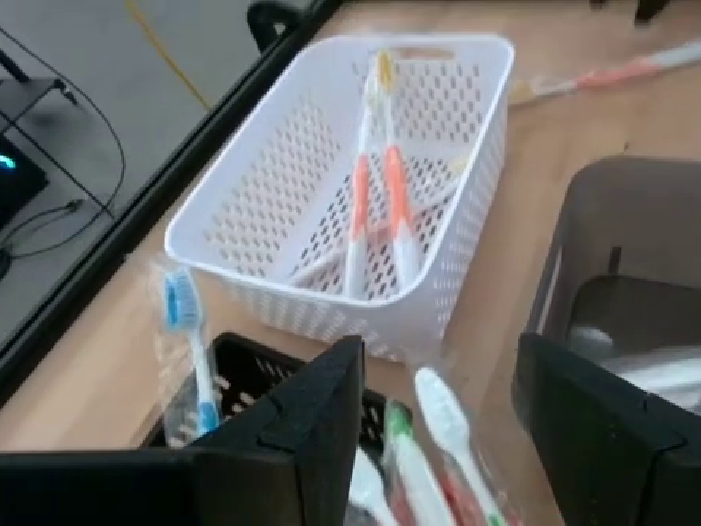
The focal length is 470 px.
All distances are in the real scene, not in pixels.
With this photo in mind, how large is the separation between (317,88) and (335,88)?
0.01m

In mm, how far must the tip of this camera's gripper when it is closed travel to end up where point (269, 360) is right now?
143

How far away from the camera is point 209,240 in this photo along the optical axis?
28.0 cm

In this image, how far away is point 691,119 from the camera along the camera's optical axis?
0.30 metres

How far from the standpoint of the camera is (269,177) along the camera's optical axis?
31.3 cm

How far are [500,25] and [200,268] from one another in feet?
1.17

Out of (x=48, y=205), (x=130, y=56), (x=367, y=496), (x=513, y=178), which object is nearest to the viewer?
(x=367, y=496)

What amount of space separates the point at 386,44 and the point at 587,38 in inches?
7.53

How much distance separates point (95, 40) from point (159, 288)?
3.37m

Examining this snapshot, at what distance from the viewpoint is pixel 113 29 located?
2986mm

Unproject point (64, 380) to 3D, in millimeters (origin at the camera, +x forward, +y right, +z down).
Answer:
(337, -193, 80)

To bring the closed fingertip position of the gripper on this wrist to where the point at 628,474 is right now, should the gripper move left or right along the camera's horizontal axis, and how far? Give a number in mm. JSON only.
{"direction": "right", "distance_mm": 18}

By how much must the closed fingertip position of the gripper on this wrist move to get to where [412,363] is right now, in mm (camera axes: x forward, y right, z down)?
(144, 13, 34)

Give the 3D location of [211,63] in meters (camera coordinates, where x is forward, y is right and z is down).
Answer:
(2.368, -0.672, -0.968)

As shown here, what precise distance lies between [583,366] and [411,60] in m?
0.27

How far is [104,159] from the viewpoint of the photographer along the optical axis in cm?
214.7

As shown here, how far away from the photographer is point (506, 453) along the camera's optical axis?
22.0 centimetres

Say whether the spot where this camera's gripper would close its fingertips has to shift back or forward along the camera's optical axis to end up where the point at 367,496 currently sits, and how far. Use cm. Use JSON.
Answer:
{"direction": "forward", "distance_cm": 5.6}

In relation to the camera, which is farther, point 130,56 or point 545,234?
point 130,56

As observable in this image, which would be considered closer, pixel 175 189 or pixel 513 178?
pixel 513 178

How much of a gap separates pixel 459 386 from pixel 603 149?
7.54 inches

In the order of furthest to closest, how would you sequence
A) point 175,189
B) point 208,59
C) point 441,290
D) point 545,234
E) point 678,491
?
point 208,59 > point 175,189 > point 545,234 > point 441,290 > point 678,491

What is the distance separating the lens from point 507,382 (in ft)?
0.79

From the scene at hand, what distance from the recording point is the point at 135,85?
2.48 m

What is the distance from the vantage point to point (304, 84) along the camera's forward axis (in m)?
0.33

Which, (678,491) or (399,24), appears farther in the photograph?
(399,24)

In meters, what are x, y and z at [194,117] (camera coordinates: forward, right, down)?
(2.118, -0.668, -0.629)
